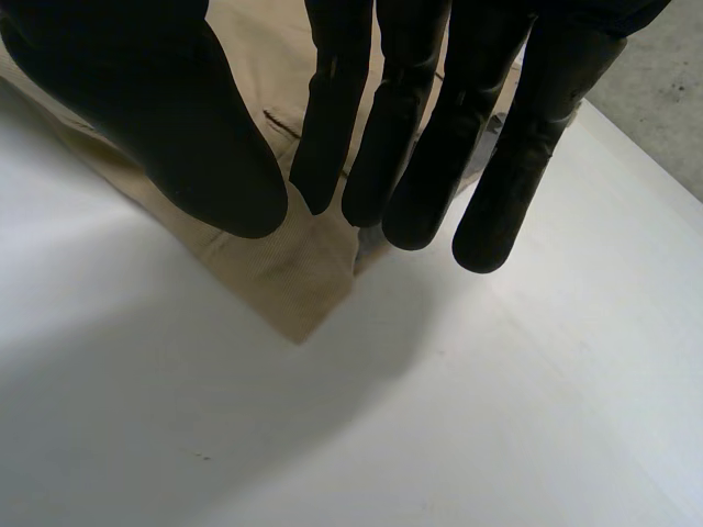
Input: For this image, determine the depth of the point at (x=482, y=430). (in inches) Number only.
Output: 10.8
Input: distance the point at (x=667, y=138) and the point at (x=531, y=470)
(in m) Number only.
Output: 0.526
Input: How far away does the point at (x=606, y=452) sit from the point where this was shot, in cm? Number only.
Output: 31.1
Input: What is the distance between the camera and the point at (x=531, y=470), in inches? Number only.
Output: 10.8
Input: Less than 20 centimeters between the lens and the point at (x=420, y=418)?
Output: no
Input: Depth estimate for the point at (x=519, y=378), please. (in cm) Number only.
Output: 31.0
